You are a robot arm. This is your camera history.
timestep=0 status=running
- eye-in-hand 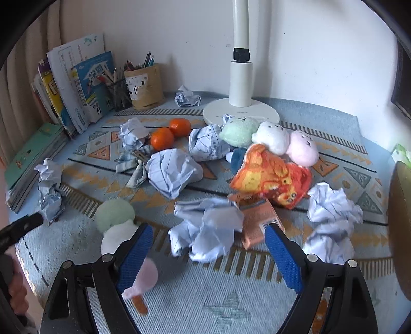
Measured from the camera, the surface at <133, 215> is 6.4 inches away.
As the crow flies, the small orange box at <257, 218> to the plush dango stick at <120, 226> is 5.4 inches.
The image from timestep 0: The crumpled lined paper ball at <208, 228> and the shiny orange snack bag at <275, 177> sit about 3.1 inches from each other.
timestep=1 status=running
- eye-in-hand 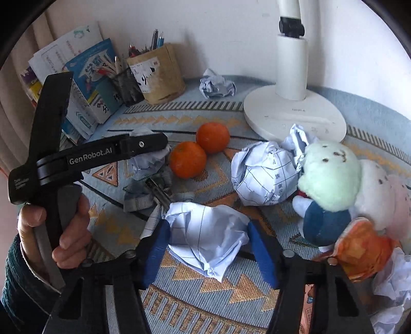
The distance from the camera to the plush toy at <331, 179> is 2.7 inches.
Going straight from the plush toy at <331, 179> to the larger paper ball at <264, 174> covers 2.1 inches.
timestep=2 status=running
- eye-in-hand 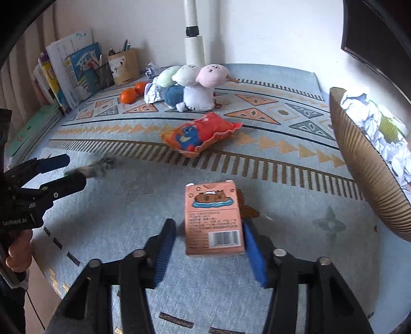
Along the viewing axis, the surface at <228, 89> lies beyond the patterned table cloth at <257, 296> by 7.8 inches.
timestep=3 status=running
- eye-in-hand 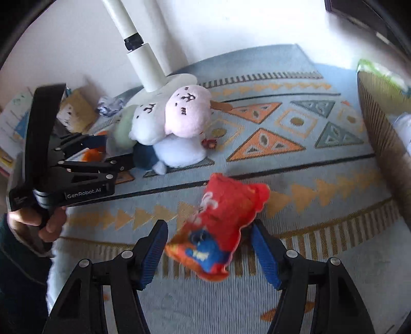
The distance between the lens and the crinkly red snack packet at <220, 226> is 4.2 inches.
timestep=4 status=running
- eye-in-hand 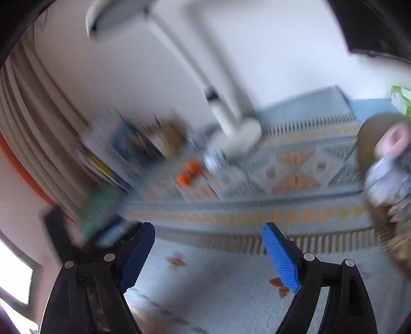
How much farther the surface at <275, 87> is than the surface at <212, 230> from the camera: 2.5 inches.
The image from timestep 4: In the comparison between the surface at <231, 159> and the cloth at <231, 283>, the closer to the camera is the cloth at <231, 283>.
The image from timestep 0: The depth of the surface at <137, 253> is 3.2 inches.
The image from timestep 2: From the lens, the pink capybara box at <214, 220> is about 4.4 inches away.
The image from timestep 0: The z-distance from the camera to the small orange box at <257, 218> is 5.8 inches.
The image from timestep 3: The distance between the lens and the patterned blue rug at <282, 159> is 5.8 inches.
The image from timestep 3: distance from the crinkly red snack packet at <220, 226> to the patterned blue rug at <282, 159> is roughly 3.7 inches
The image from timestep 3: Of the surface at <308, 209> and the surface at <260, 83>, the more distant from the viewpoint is the surface at <260, 83>.
